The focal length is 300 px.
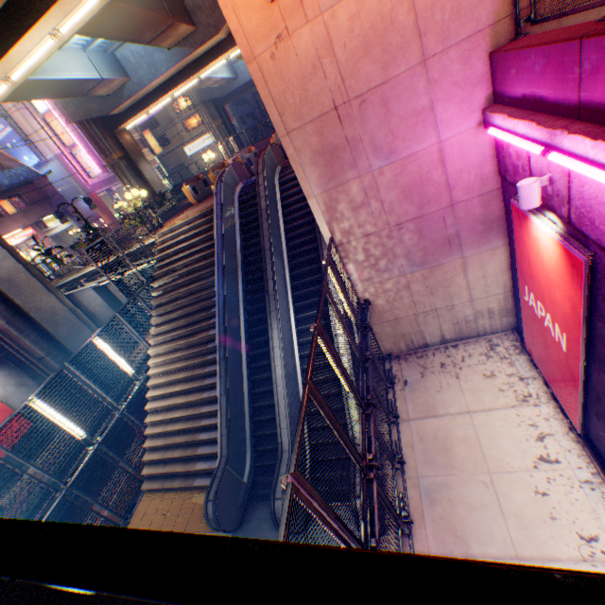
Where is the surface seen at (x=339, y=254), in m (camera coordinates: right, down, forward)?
(1.04, -1.33, 8.40)

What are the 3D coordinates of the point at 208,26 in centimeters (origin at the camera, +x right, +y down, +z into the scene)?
(-533, -1561, 1714)

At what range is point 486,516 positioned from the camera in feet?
20.0

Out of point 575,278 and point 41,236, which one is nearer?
point 575,278

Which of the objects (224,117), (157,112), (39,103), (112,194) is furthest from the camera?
(157,112)

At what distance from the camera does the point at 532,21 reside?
511 centimetres

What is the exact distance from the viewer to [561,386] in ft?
20.9

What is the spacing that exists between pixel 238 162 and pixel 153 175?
15088 mm

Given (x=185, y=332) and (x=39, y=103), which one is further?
(x=39, y=103)

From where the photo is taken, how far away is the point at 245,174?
47.2 ft

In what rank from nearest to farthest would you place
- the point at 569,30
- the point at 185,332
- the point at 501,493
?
the point at 569,30 → the point at 501,493 → the point at 185,332

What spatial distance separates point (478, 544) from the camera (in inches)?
229

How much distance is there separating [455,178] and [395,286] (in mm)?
3165

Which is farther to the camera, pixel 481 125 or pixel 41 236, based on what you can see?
pixel 41 236

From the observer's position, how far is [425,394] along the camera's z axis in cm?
876

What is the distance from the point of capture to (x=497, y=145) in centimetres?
628

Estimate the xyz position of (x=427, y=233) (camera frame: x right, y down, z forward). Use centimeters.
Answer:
(323, -177, 780)

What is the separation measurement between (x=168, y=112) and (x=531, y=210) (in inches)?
2397

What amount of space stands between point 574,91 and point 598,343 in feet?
12.0

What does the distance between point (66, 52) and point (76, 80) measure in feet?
4.43

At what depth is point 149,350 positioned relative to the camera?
39.7 feet

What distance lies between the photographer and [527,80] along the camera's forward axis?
14.9 ft

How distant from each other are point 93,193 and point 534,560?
1740 inches
